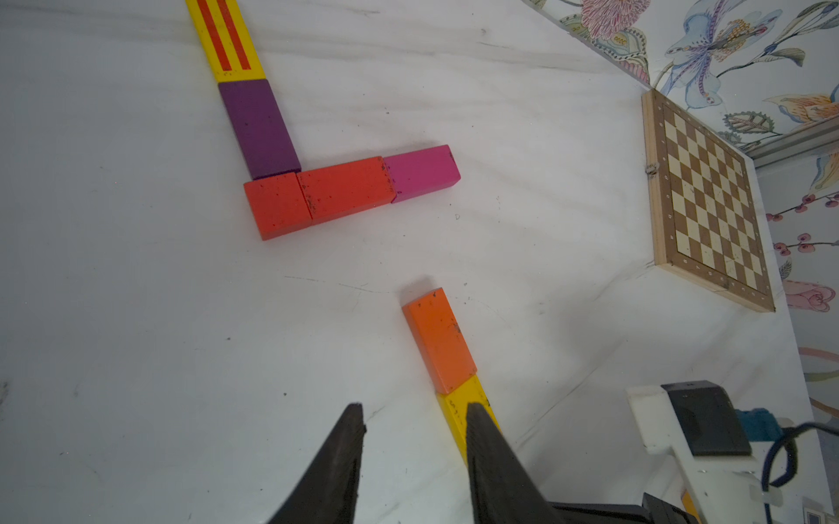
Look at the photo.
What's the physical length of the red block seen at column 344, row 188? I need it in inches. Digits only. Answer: 2.2
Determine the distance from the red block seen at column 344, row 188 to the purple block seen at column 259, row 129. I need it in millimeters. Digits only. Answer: 59
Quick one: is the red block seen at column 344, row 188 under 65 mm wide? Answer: yes
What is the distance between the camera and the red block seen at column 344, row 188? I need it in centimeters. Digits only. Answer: 19.1
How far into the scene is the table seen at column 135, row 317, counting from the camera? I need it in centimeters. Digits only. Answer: 14.8
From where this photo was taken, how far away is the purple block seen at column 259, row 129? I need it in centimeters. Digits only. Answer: 17.8
